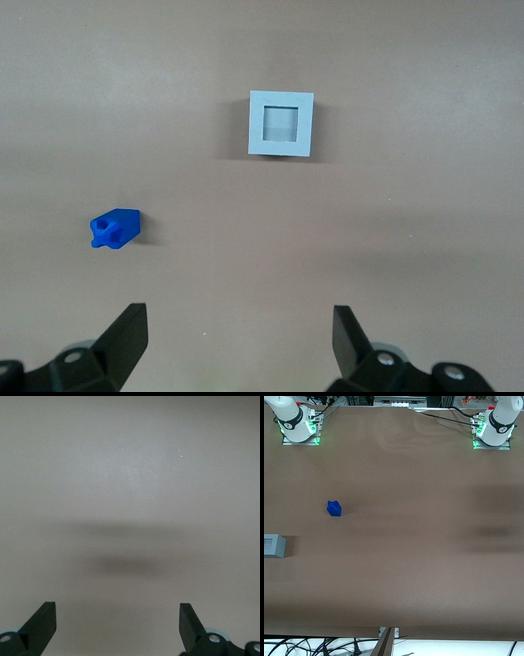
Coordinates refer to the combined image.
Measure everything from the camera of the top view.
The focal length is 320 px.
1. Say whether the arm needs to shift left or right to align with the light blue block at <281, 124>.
Right.
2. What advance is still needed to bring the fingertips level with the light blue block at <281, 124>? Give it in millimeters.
328 mm.
